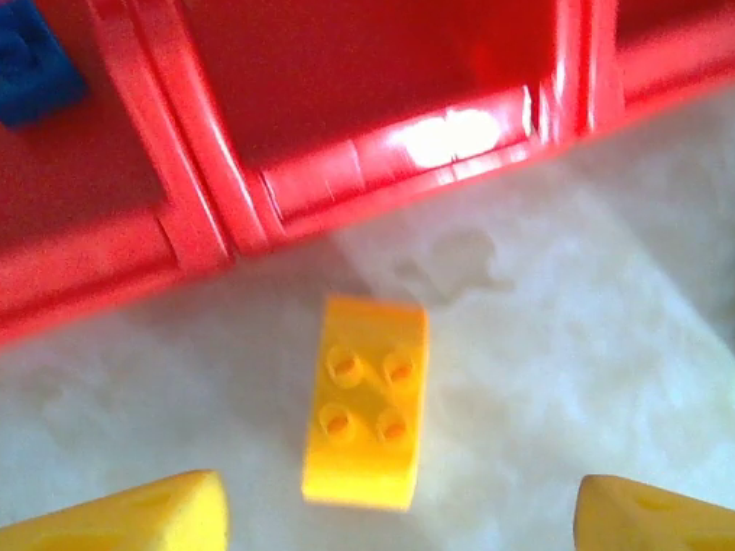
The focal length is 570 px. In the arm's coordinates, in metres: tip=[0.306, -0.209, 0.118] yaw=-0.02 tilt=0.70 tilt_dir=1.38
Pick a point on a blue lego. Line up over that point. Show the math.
Blue lego: at (19, 73)
Going straight down, the gripper lands at: (367, 472)
Error right in the image ~ -0.117 m
Error up in the image ~ 0.127 m
Image right, in the arm's axes = (cos(yaw), sin(yaw)) = (cos(-0.02), sin(-0.02)) = (1.000, -0.020)
Image up, in the arm's axes = (-sin(yaw), cos(yaw)) = (0.020, 1.000)
Move = error right * image right + error up * image up = -0.117 * (1.000, -0.020) + 0.127 * (0.020, 1.000) = (-0.114, 0.129) m
New position = tip + move = (0.306, -0.209) + (-0.114, 0.129) = (0.192, -0.080) m
Distance to move = sqrt((-0.114)**2 + 0.129**2) = 0.172 m
Lined up already (within 0.02 m)? 0.172 >= 0.02, so no
